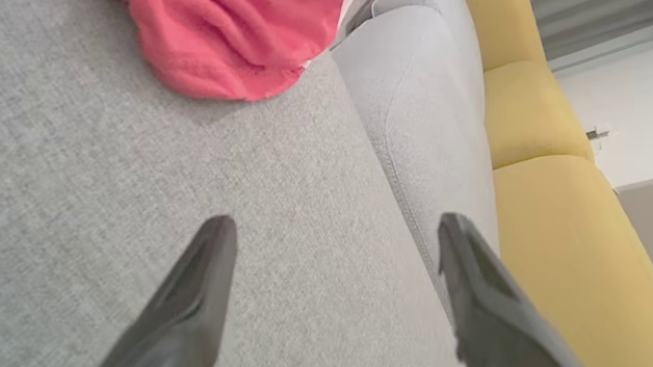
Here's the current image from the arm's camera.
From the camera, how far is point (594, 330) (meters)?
~0.953 meters
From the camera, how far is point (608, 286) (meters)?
~1.044 meters
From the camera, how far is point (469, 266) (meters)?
~0.088 meters
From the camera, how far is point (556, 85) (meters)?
~2.272 meters
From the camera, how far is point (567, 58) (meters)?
~3.440 meters
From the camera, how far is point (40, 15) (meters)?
~0.153 meters
